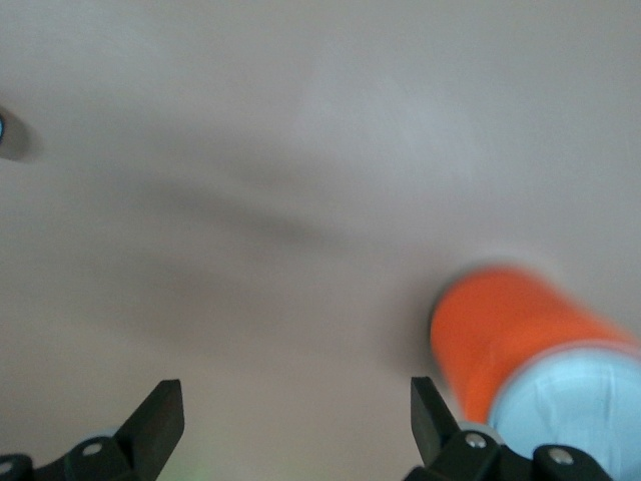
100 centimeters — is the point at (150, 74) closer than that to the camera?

yes

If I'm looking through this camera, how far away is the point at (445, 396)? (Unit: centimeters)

approximately 56.4 centimeters

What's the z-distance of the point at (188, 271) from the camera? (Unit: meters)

approximately 0.540 meters

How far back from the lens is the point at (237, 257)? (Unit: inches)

approximately 20.9 inches

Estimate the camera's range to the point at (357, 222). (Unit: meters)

approximately 0.508 meters

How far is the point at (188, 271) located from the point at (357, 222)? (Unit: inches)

approximately 9.6 inches

